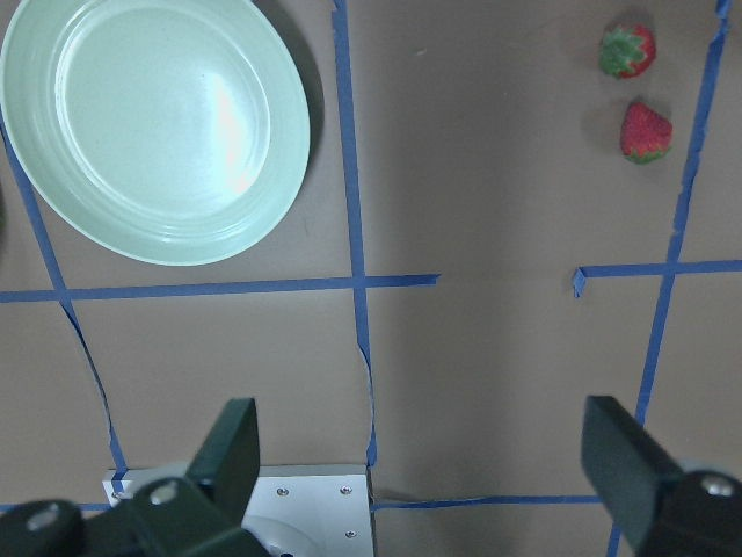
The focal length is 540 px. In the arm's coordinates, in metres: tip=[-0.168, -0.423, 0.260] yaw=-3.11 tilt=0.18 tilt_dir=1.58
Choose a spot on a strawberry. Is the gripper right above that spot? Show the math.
Strawberry: at (627, 46)
Spot straight below the gripper: (404, 199)
Error right in the picture ≈ 0.131 m
Error up in the picture ≈ 0.099 m
Picture right, in the arm's axes = (cos(yaw), sin(yaw)) = (cos(-3.11), sin(-3.11)) = (-1.000, -0.032)
Picture up, in the arm's axes = (-sin(yaw), cos(yaw)) = (0.032, -1.000)
Move = error right * picture right + error up * picture up = 0.131 * (-1.000, -0.032) + 0.099 * (0.032, -1.000) = (-0.128, -0.103) m
Target = tip + move = (-0.168, -0.423) + (-0.128, -0.103) = (-0.296, -0.526) m
Distance to move = sqrt((-0.128)^2 + (-0.103)^2) = 0.164 m
Lined up (within 0.02 m)? 0.164 >= 0.02, so no
